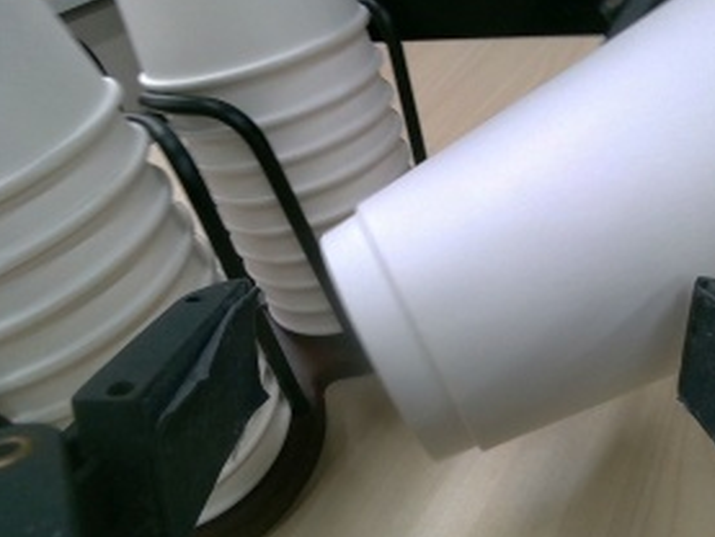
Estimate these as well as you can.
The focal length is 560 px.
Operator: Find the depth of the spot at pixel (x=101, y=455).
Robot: 7 cm
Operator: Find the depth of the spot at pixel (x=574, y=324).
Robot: 11 cm
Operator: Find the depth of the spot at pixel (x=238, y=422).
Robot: 9 cm
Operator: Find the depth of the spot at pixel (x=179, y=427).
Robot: 7 cm
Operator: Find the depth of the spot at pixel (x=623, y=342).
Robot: 11 cm
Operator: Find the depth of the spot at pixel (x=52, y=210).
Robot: 14 cm
